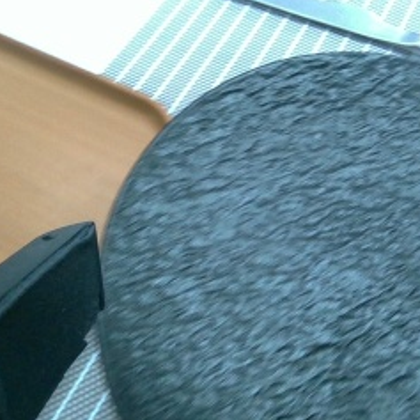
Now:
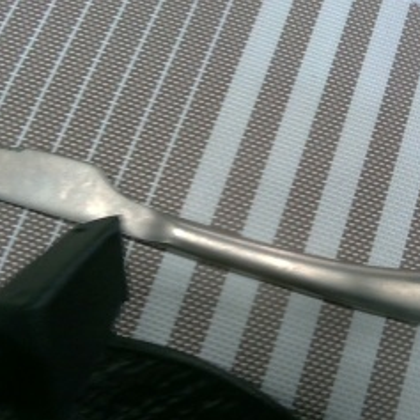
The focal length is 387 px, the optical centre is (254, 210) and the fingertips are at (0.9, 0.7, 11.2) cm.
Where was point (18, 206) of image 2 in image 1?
[323, 25]
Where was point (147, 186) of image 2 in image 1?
[402, 18]
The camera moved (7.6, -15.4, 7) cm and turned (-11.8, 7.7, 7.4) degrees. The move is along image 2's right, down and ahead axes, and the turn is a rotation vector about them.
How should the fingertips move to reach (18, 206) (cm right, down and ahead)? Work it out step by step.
Match in image 1: (323, 25)
Lens distortion: small
Corrected for the turn = (323, 25) rotated by (11.8, -7.7, -7.4) degrees = (243, -87)
Parallax in y = -87 - 206 = -293 px
Pixels from centre = -87 - 210 = -297 px
Depth = (focal length * move down - pixels from centre * move ahead) / parallax = (387 * (-15.4) - (-297) * 7) / (-293) = (-5959.8 - (-2079)) / (-293) = -3880.8 / (-293) = 13.2 cm
Right of the camera = (x - centre x) * depth / focal length = (18 - 254) * 13.2 / 387 = -8.0 cm
Down from the camera = (y - centre y) * depth / focal length = (206 - 210) * 13.2 / 387 = -0.1 cm
Offset = (right, down, depth) - fingertips = (-8.0, -0.1, 13.2) - (0.9, 0.7, 11.2) = (-8.9, -0.8, 2.0) cm
Between the fingers? no
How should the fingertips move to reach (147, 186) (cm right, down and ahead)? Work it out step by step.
Match in image 1: (402, 18)
Lens distortion: small
Corrected for the turn = (402, 18) rotated by (11.8, -7.7, -7.4) degrees = (328, -100)
Parallax in y = -100 - 186 = -286 px
Pixels from centre = -100 - 210 = -310 px
Depth = (focal length * move down - pixels from centre * move ahead) / parallax = (387 * (-15.4) - (-310) * 7) / (-286) = (-5959.8 - (-2170)) / (-286) = -3789.8 / (-286) = 13.3 cm
Right of the camera = (x - centre x) * depth / focal length = (147 - 254) * 13.3 / 387 = -3.7 cm
Down from the camera = (y - centre y) * depth / focal length = (186 - 210) * 13.3 / 387 = -0.8 cm
Offset = (right, down, depth) - fingertips = (-3.7, -0.8, 13.3) - (0.9, 0.7, 11.2) = (-4.6, -1.5, 2.1) cm
Between the fingers? no
